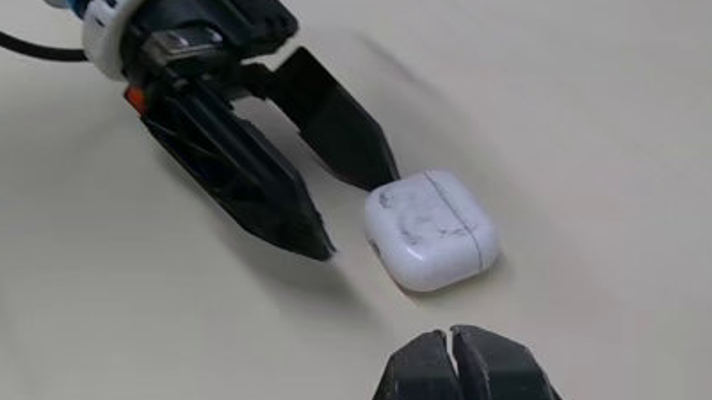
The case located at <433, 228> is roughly 1.7 inches across.
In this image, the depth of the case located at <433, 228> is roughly 10.2 inches.
